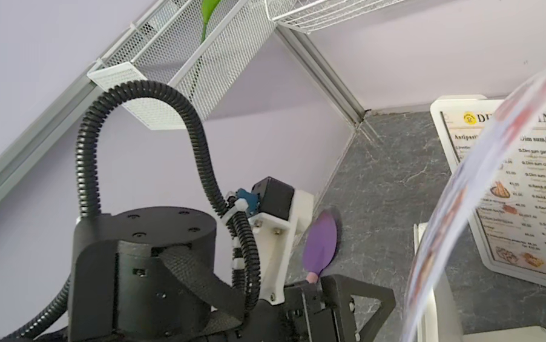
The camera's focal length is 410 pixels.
Input: Nearer to camera: pixel (477, 56), or pixel (383, 196)?
Output: Pixel (477, 56)
Input: Distance to pixel (41, 127) exceeds distance to pixel (358, 307) by how much? Report lengths in m.
Output: 0.272 metres
Input: Work out which of pixel (332, 82) and pixel (11, 288) is closer to the camera.
Output: Pixel (11, 288)
